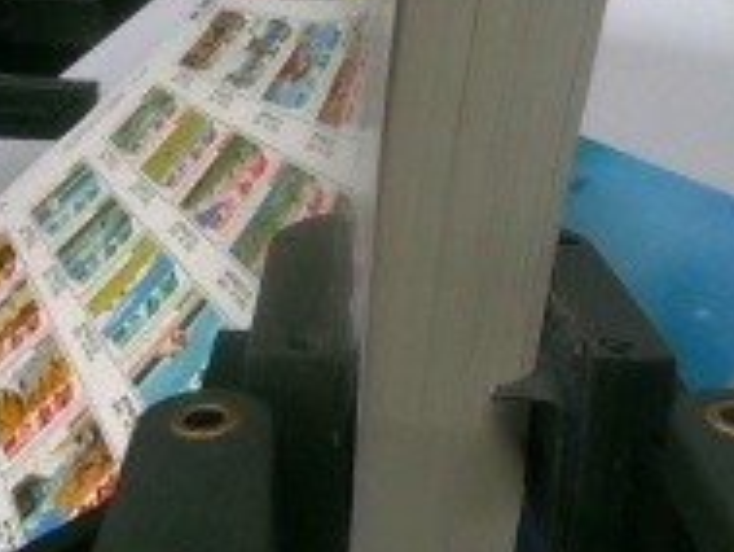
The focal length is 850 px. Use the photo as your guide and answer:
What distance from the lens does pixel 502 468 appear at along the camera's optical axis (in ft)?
0.280

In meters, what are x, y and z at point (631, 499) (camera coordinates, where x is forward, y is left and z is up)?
(0.079, -0.024, -0.020)

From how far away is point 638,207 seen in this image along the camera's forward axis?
0.586ft

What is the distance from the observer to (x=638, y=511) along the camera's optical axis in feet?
0.259

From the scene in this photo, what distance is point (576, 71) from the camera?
73 mm

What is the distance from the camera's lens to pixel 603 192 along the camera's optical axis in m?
0.185

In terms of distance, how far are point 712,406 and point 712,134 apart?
0.616 ft

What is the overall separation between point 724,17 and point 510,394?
23.4 centimetres

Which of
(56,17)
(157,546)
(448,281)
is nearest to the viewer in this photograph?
(157,546)

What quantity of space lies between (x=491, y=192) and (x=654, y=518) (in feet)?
0.107

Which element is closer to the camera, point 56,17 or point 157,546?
point 157,546

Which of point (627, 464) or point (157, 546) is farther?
point (627, 464)

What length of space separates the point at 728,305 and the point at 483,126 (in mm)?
101

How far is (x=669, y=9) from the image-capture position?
0.285m

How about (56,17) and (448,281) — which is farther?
(56,17)

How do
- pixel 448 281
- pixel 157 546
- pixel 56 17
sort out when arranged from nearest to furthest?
pixel 157 546 → pixel 448 281 → pixel 56 17

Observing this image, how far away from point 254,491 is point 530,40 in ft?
0.142

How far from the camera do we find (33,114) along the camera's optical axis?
0.993 feet

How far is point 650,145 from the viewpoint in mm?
250

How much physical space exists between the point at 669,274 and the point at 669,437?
0.320 feet

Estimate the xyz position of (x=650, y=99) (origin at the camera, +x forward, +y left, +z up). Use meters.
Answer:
(0.262, -0.088, 0.055)

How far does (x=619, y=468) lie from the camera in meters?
0.078

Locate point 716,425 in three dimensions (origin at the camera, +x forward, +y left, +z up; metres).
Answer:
(0.074, -0.030, -0.013)
